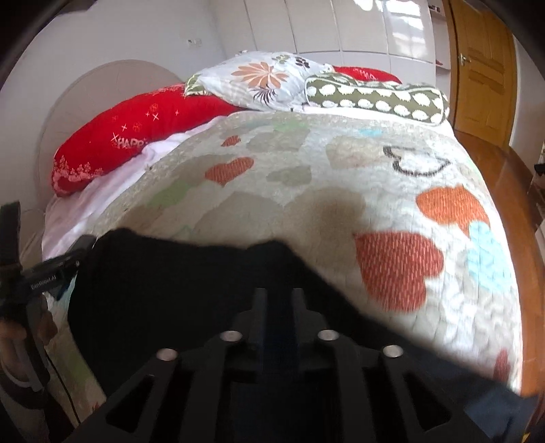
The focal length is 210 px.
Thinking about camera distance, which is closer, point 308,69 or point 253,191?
point 253,191

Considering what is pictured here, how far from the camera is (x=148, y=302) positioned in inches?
6.62

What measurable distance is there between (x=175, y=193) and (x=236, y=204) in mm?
146

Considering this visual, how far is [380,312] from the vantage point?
145 mm

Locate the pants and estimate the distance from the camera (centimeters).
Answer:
[164, 283], 17.8 centimeters

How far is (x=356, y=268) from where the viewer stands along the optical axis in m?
0.176

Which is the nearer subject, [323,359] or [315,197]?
[323,359]

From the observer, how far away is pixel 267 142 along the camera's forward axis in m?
0.390

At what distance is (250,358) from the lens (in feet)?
0.233

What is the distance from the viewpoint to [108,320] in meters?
0.157

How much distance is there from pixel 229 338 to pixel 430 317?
0.159 m

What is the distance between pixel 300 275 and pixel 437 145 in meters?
0.399

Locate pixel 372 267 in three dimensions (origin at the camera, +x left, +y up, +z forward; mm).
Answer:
(-88, -23, 172)

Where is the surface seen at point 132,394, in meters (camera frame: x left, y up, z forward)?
(0.046, -0.049, 0.042)

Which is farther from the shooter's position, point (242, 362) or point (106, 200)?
point (106, 200)

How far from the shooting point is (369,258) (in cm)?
17.9

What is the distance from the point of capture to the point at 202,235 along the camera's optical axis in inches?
9.78

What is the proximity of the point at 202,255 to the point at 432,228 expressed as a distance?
240 millimetres
